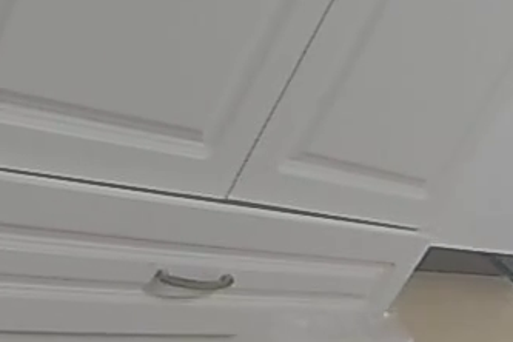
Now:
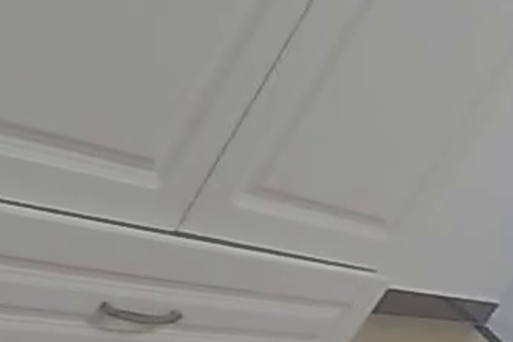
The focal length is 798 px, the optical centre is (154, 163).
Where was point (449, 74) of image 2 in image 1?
[482, 35]
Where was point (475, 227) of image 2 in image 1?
[511, 183]
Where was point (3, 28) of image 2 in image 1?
[56, 13]
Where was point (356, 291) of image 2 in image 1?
[399, 250]
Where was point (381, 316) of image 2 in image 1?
[423, 273]
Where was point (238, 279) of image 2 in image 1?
[285, 243]
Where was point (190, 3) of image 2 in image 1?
out of view
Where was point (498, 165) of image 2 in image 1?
out of view
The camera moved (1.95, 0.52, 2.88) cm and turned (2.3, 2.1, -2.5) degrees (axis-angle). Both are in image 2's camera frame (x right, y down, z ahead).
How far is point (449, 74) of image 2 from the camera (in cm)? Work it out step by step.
Match in image 1: (482, 35)
Lens distortion: too large to triangulate
Depth ~ 92.3 cm
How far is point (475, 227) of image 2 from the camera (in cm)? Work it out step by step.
Match in image 1: (511, 183)
Lens distortion: too large to triangulate
Depth ~ 230.2 cm
